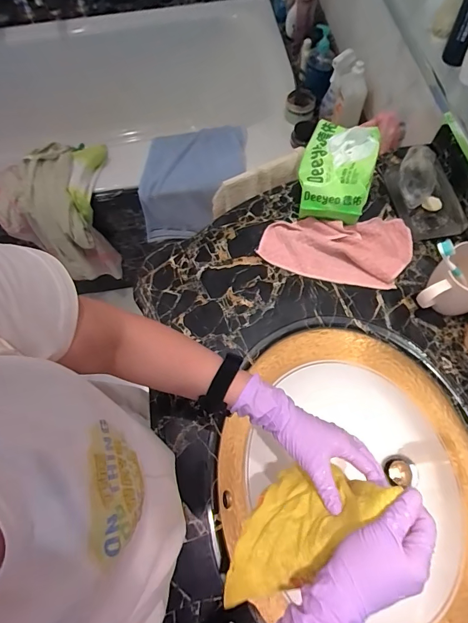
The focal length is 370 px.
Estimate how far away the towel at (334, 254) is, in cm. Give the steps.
Edge pixels: (257, 248), (412, 256)
Real span ~ 26.8 cm
Apparent span = sqrt((412 - 257)**2 + (256 - 248)**2) = 155 px
Distance from the camera = focal length * real span / apparent span = 370 * 26.8 / 155 = 64.0 cm
